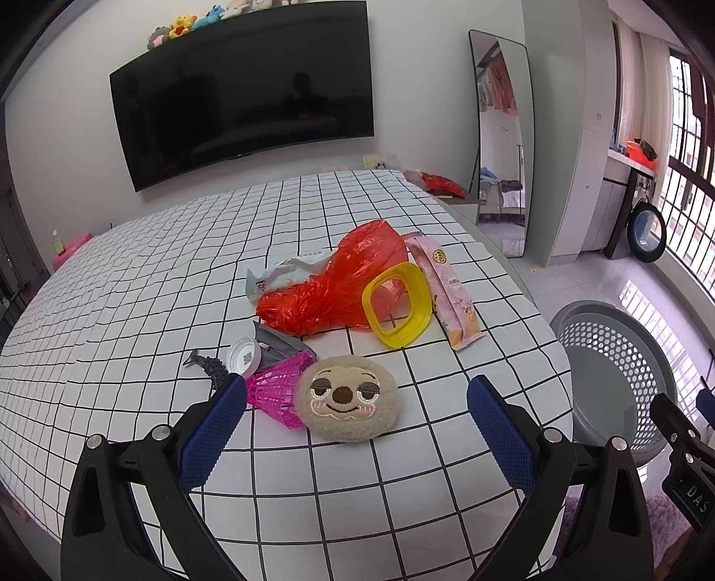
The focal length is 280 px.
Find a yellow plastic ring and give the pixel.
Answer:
[397,303]

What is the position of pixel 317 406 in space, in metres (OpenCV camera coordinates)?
(-0.027, 0.072, 0.173)

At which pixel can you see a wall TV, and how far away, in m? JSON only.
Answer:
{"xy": [241, 89], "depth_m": 0.947}

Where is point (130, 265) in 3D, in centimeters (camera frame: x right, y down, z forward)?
(-46.9, -7.1, 41.7)

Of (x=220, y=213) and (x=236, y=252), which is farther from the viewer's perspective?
(x=220, y=213)

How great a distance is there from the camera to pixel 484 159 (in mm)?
1283

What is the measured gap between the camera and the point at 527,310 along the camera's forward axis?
0.27 m

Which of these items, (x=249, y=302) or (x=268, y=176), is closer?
(x=249, y=302)

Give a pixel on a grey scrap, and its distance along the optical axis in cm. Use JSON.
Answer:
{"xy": [279, 344], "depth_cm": 23.8}

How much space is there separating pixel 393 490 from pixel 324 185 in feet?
2.01

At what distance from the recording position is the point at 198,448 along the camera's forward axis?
0.06 m

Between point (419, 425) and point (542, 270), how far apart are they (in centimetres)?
179.1

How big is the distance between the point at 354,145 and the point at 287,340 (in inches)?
54.34

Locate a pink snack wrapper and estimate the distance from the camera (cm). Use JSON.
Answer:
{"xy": [451, 290], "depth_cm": 25.1}

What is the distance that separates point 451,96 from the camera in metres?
1.15

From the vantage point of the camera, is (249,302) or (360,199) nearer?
(249,302)

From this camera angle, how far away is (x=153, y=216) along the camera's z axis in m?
0.63

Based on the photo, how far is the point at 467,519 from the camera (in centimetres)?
13.2

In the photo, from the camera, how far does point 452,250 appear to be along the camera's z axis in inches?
14.45

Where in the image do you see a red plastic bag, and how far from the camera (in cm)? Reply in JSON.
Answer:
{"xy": [330, 285], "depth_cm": 25.1}

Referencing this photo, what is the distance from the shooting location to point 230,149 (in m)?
1.15

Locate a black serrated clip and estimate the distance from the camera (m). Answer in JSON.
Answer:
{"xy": [210, 364], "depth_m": 0.230}

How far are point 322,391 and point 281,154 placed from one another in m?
1.43
